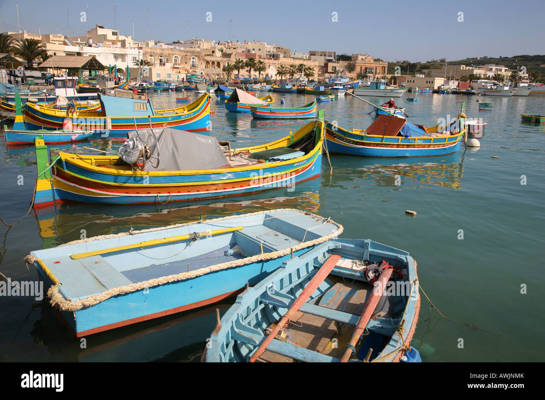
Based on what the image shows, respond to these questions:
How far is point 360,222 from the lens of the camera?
38.3 feet

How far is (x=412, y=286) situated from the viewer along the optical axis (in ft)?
20.5

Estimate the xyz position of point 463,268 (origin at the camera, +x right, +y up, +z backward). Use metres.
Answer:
(4.54, -1.63, -8.85)

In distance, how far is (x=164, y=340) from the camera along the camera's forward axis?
6.28 m

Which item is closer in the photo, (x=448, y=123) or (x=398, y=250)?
(x=398, y=250)

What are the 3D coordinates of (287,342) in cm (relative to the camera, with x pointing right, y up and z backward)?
(22, -202, -527)

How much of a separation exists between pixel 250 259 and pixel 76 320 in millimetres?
3044

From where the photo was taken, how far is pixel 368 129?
21.4 m

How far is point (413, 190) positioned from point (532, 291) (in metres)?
7.86

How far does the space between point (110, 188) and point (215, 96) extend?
4879cm

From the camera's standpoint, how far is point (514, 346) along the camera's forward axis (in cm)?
634

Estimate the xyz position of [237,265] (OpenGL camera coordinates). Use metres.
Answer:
(-0.66, -1.24, -7.03)

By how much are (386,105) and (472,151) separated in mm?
11790

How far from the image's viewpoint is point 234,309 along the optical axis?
5.43m

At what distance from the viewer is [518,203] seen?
45.2 feet

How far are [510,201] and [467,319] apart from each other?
29.9 feet

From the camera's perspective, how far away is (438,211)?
12797 millimetres

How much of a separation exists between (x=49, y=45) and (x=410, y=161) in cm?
7363

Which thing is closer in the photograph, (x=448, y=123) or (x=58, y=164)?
(x=58, y=164)

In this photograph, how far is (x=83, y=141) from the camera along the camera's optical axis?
23.8 m

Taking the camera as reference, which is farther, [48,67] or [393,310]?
[48,67]
